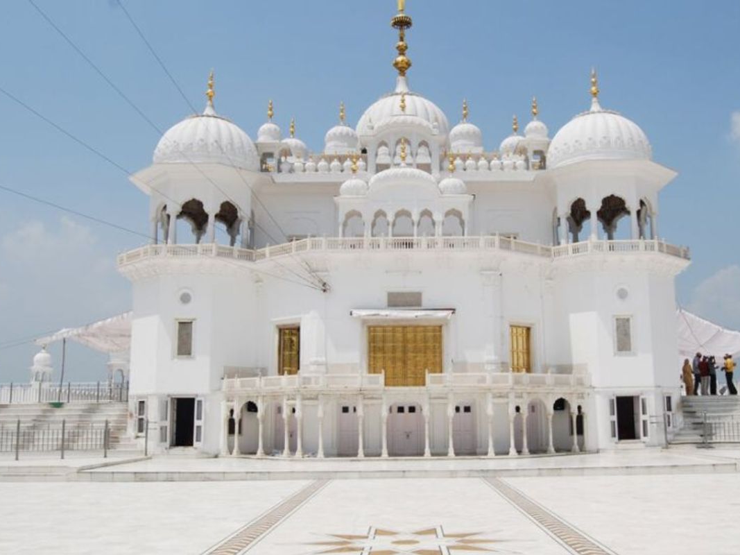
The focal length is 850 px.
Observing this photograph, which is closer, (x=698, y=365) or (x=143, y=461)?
(x=143, y=461)

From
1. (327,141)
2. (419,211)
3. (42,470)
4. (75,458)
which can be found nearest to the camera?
(42,470)

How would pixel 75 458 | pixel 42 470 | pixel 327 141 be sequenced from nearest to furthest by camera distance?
pixel 42 470, pixel 75 458, pixel 327 141

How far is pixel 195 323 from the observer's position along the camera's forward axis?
3296 centimetres

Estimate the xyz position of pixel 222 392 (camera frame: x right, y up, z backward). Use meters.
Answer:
(-5.56, -4.32, -32.19)

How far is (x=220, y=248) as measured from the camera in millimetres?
33571

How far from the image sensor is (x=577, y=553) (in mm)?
9696

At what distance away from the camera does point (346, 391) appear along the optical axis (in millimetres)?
29049

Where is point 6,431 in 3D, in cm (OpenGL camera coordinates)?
(-1347, -570, -3184)

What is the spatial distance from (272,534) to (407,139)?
26.3 m

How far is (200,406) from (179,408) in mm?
1381

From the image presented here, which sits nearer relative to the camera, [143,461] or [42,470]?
[42,470]

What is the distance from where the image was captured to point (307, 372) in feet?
104

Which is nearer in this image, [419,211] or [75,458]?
[75,458]

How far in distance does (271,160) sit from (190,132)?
4757mm

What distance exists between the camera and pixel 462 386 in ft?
95.3

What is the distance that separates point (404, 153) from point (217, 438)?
43.8 ft

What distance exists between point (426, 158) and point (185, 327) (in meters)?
12.2

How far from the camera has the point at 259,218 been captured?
37.1 metres

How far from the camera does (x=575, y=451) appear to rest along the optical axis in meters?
31.1

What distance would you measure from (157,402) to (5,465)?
32.3 ft

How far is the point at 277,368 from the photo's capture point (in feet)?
110

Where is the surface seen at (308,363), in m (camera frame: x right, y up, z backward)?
(-2.29, -3.19, -31.75)
